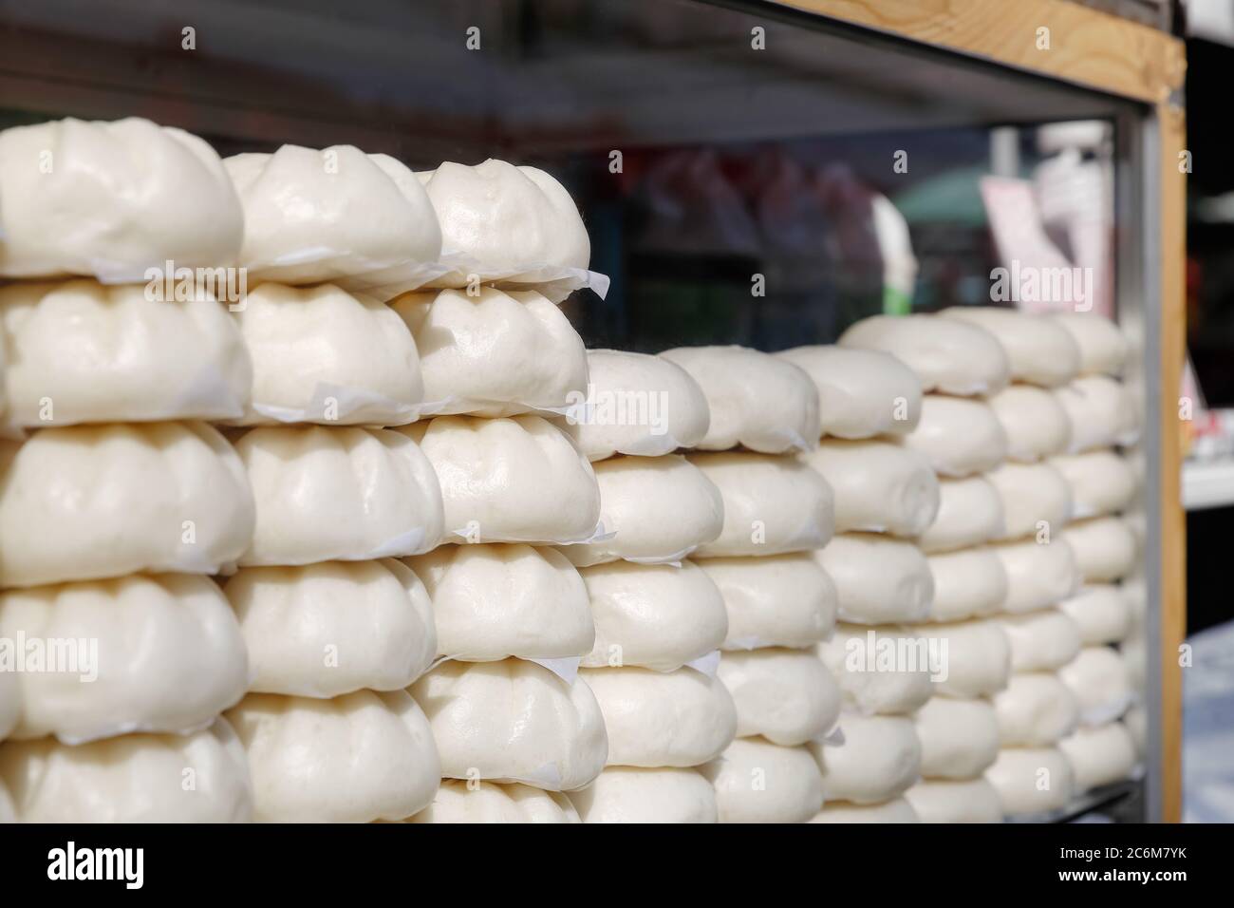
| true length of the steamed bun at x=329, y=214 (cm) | 10 |
